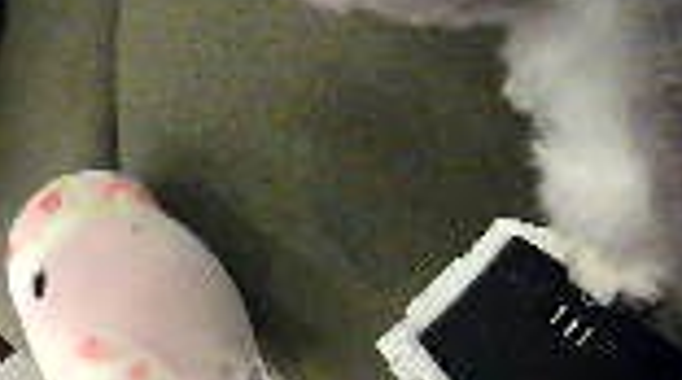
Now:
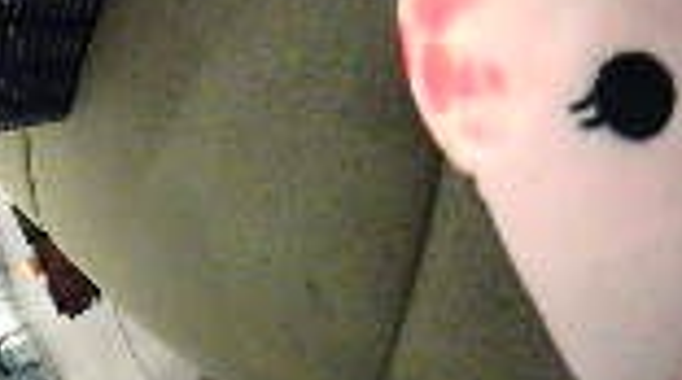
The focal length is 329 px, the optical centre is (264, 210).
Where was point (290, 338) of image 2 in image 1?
hidden
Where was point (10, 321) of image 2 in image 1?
out of view
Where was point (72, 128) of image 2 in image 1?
out of view
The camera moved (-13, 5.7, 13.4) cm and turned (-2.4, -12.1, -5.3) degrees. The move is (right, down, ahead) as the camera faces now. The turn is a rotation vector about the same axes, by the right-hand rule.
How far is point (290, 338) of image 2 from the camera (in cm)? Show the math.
In image 1: hidden, so can't triangulate
Depth by eye ≈ 18.4 cm
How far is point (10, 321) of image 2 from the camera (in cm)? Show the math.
In image 1: out of view, so can't triangulate
Depth by eye ≈ 463.9 cm
